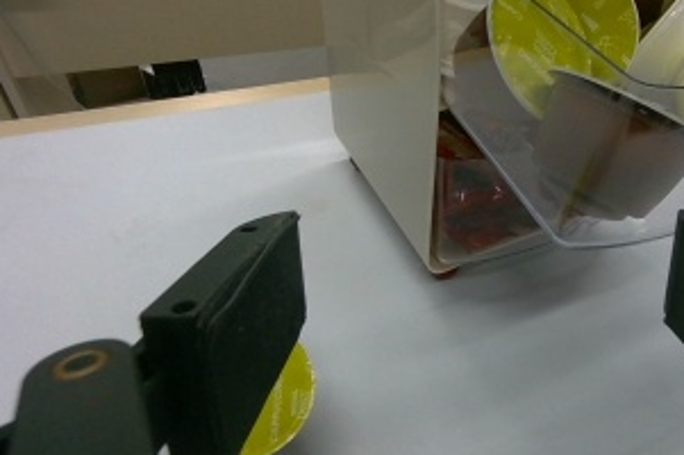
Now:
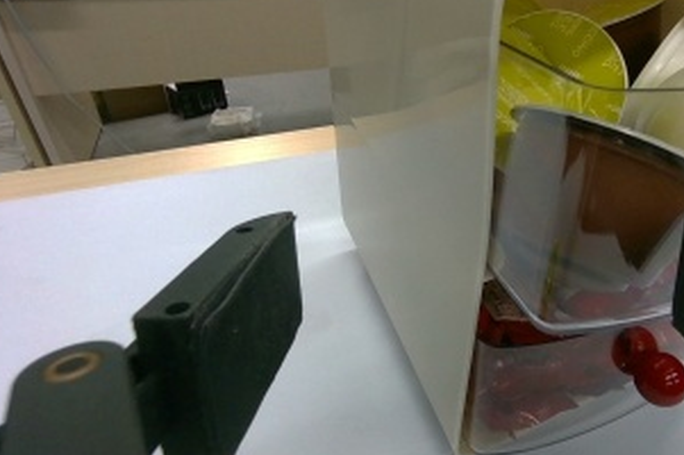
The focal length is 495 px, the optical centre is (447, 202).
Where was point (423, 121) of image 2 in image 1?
[397, 4]
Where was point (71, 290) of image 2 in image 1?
[111, 190]
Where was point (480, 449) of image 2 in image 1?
[447, 260]
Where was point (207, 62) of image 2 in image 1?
[188, 43]
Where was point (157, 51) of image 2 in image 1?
[137, 32]
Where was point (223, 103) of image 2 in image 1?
[201, 87]
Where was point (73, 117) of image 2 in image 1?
[52, 100]
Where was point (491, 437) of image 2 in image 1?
[455, 249]
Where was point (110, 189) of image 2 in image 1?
[128, 123]
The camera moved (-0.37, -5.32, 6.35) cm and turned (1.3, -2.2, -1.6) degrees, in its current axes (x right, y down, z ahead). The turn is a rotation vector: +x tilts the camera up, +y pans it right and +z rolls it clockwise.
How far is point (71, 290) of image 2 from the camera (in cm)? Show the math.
Match in image 1: (111, 190)
Lens distortion: small
Without the rotation = (111, 190) rotated by (-1.3, 2.2, 1.6) degrees = (139, 193)
Parallax in y = 193 - 290 = -97 px
Pixels from centre = 193 - 202 = -9 px
Depth = (focal length × move down - pixels from centre × move ahead) / parallax = (495 × (-5.32) - (-9) × 6.35) / (-97) = (-2633.4 - (-57.15)) / (-97) = -2576.25 / (-97) = 26.6 cm
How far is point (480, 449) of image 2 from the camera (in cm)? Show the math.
Match in image 1: (447, 260)
Lens distortion: small
Without the rotation = (447, 260) rotated by (-1.3, 2.2, 1.6) degrees = (464, 272)
Parallax in y = 272 - 449 = -177 px
Pixels from centre = 272 - 202 = 70 px
Depth = (focal length × move down - pixels from centre × move ahead) / parallax = (495 × (-5.32) - 70 × 6.35) / (-177) = (-2633.4 - 444.5) / (-177) = -3077.9 / (-177) = 17.4 cm
